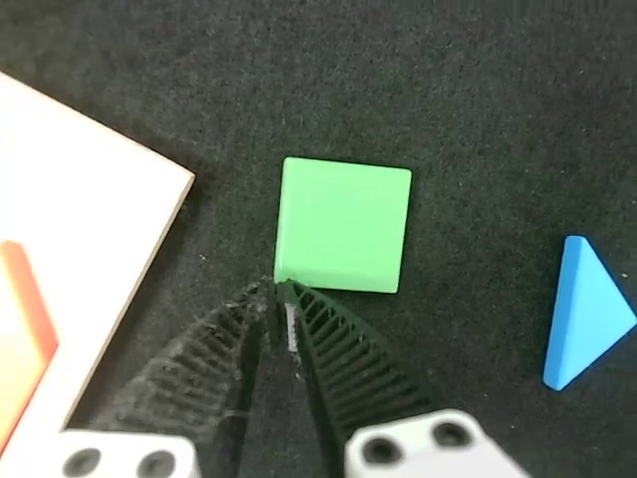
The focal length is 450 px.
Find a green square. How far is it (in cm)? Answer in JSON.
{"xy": [345, 225], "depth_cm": 12.8}
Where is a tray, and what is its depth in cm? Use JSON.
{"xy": [91, 209], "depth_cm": 12.6}
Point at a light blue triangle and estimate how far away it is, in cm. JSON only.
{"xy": [582, 310], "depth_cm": 13.8}
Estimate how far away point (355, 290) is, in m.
0.131
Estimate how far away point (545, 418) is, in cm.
15.1
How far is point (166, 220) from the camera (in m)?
0.126
